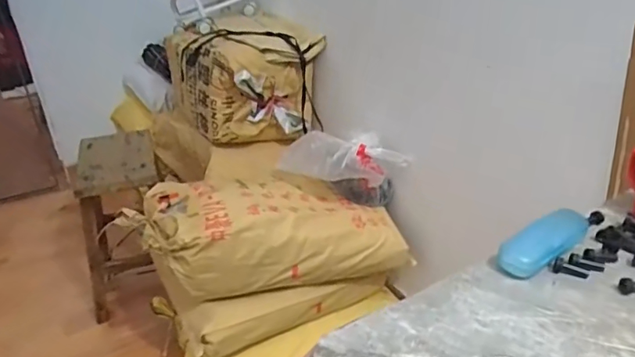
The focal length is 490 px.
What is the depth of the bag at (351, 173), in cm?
128.2
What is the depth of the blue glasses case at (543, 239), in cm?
61.0
